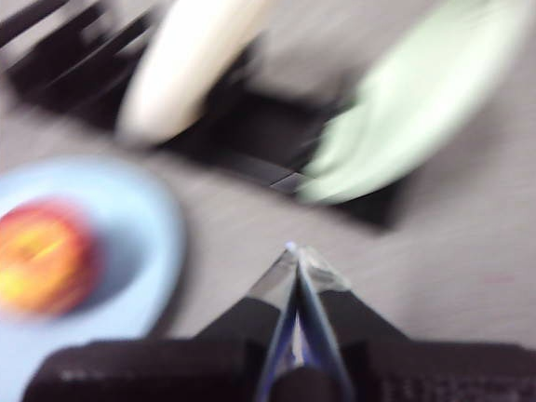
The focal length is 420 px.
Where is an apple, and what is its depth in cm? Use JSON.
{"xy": [39, 255], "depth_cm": 25.9}
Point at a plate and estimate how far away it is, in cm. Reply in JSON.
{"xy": [153, 235], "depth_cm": 33.0}
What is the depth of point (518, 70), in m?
0.498
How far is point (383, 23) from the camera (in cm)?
55.7
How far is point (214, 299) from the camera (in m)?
0.310
